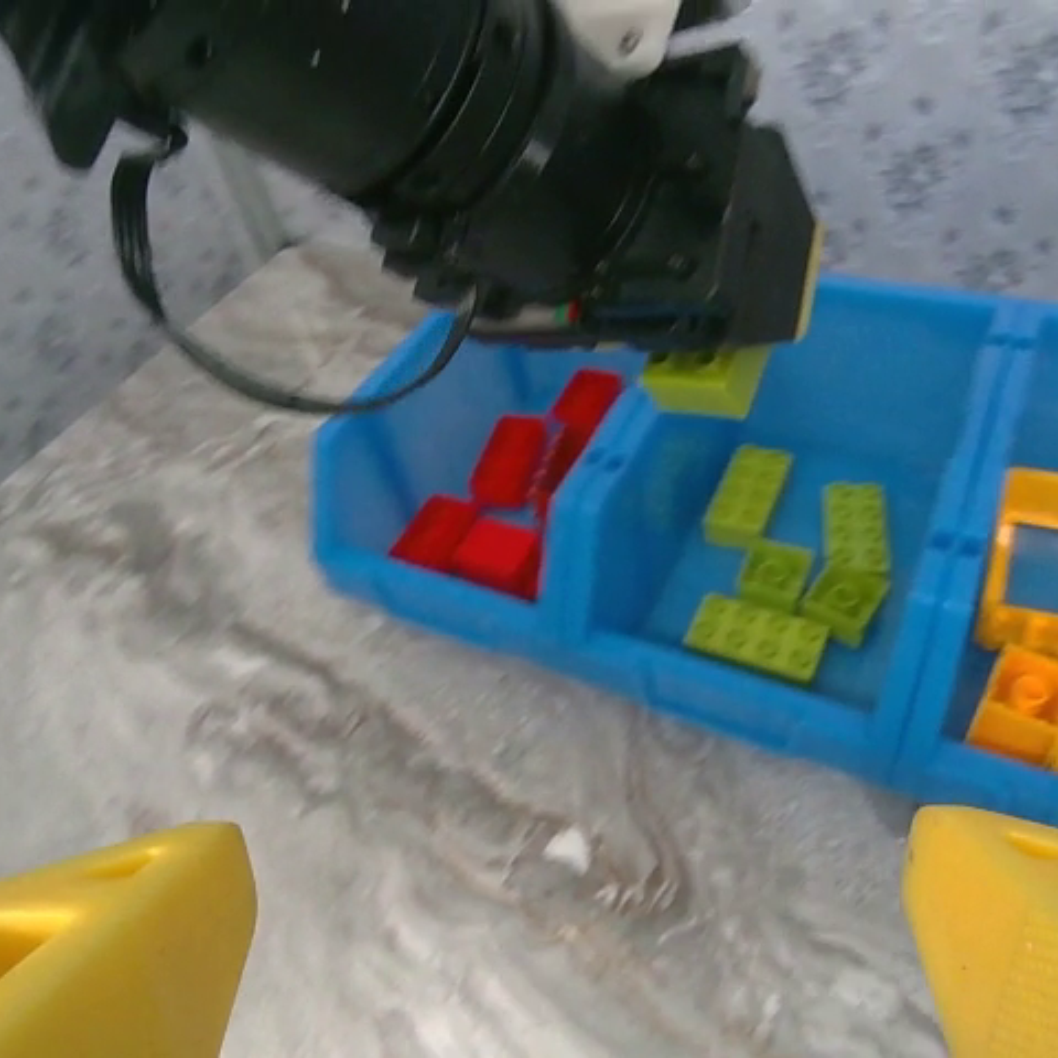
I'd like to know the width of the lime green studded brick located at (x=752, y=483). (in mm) 32 mm.
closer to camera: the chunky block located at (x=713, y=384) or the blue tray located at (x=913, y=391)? The chunky block.
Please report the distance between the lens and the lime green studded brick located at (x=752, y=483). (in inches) 19.4 in.
